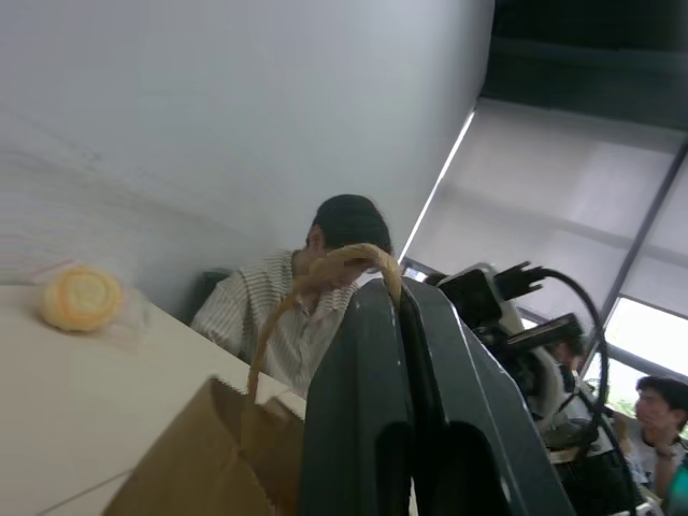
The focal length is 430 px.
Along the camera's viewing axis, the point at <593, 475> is 13.0 inches out.
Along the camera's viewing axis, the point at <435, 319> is 2.9 inches out.
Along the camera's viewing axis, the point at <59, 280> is 24.7 inches out.
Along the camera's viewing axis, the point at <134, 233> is 35.7 inches out.
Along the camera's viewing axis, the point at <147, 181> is 34.7 inches out.
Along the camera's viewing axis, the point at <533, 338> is 10.5 inches out.
